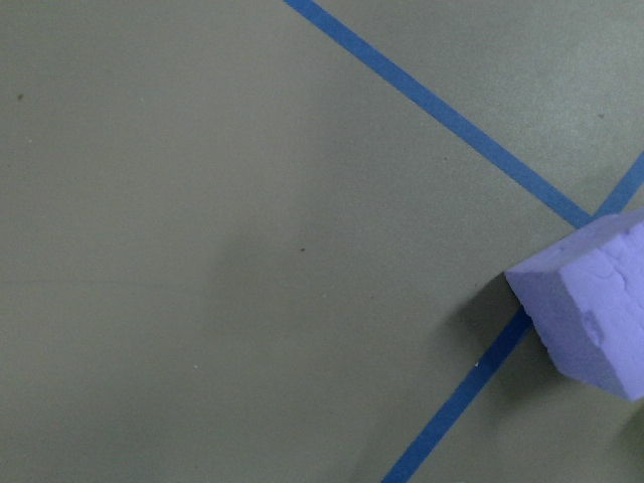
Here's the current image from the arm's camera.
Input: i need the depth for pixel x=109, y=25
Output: 0.255 m or so.
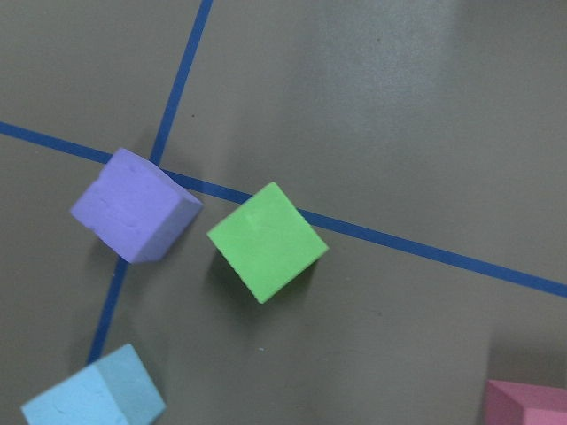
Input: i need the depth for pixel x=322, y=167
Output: 0.335 m or so.
